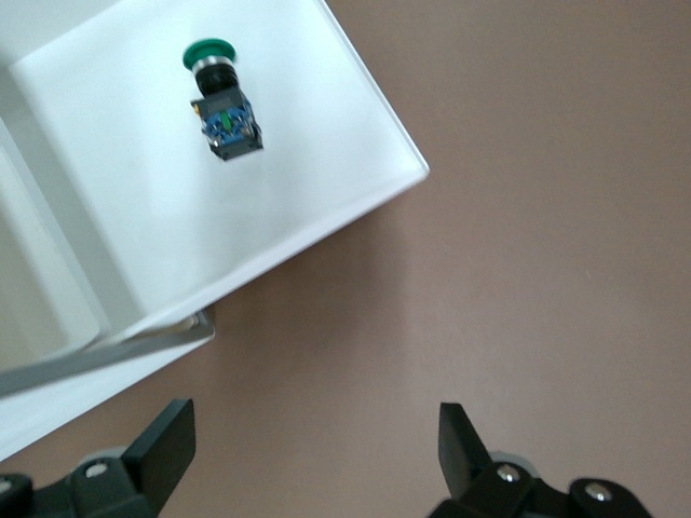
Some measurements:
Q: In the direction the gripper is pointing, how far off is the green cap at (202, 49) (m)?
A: Around 0.156 m.
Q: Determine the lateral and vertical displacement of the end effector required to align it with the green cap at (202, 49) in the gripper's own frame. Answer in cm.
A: 9.1 cm to the left, then 19.4 cm up.
